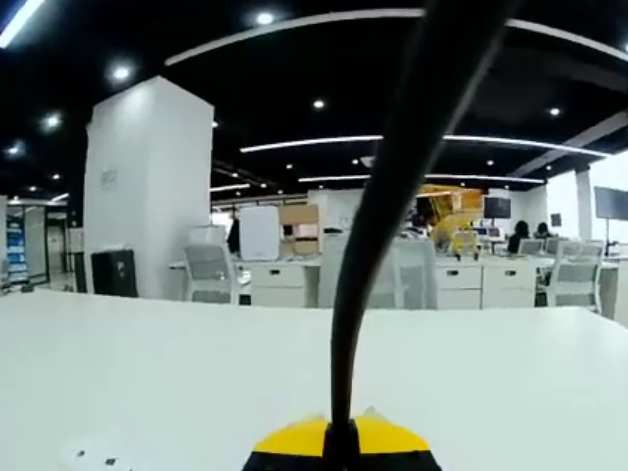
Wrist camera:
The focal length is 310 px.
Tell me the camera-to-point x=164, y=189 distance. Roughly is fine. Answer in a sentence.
From the viewpoint of this photo, point x=164, y=189 is 2.7 m away.

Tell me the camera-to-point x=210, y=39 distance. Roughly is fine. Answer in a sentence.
From the viewpoint of this photo, point x=210, y=39 is 2.6 m away.

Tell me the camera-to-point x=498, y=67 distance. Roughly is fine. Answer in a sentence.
From the viewpoint of this photo, point x=498, y=67 is 2.7 m away.

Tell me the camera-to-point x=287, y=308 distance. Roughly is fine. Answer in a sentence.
From the viewpoint of this photo, point x=287, y=308 is 0.8 m away.

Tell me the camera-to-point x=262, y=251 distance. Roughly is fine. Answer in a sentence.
From the viewpoint of this photo, point x=262, y=251 is 2.3 m away.

